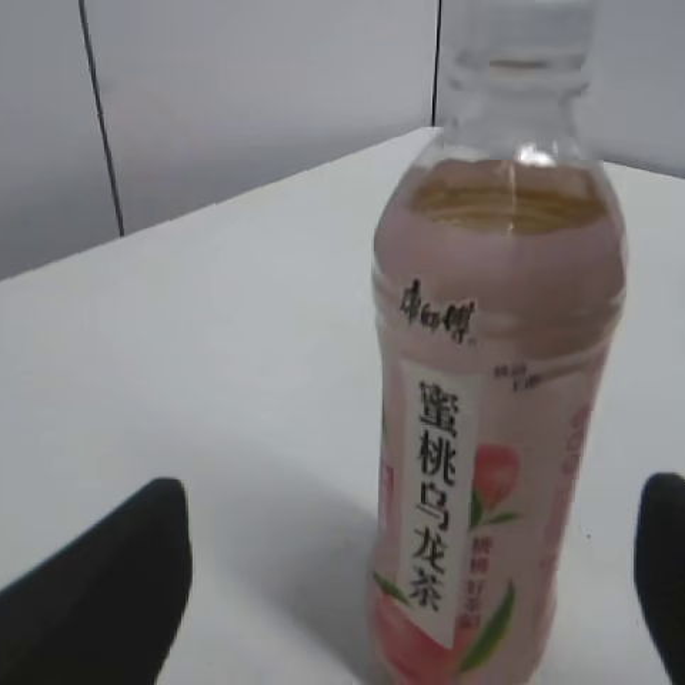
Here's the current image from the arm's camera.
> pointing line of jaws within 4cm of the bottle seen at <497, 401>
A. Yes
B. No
A
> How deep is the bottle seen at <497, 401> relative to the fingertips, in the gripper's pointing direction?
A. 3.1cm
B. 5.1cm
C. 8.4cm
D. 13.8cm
B
